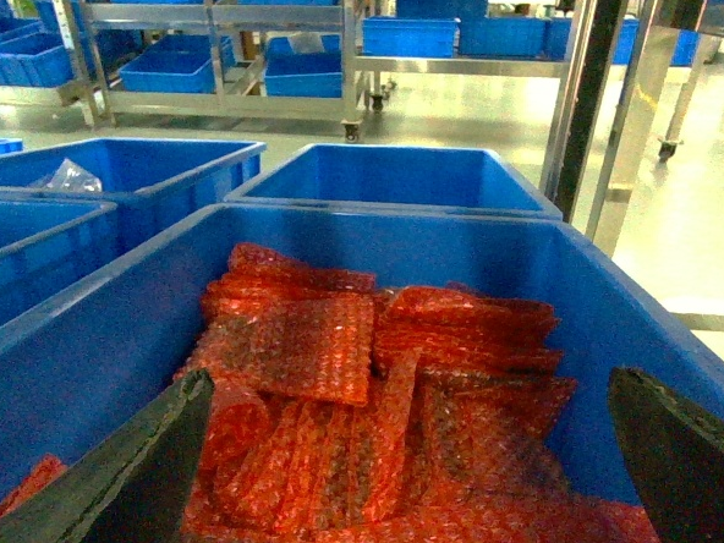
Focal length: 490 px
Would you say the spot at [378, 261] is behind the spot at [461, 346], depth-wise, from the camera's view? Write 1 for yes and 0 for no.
1

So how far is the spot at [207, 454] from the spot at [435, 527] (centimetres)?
12.8 cm

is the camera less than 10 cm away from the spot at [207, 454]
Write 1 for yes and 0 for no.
0

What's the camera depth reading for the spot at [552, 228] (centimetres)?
45.7 cm

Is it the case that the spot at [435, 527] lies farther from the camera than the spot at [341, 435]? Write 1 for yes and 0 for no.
0

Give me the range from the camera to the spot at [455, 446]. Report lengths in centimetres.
31.5 cm

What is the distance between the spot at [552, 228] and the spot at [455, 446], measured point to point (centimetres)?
24.0 cm

